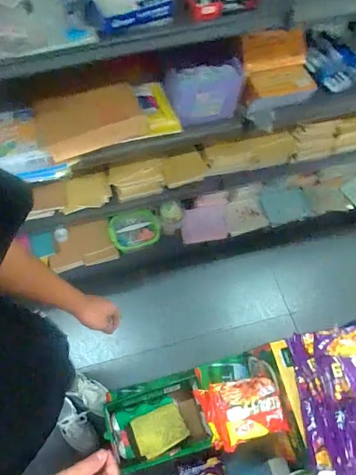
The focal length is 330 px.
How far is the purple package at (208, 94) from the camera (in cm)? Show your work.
Endpoints: (163, 89), (242, 89)
Real size ≈ 20.0 cm
Size in pixels = 242 − 163 = 79 px
Depth = focal length × real size ÷ size in pixels = 330 × 20.0 ÷ 79 = 83.5 cm
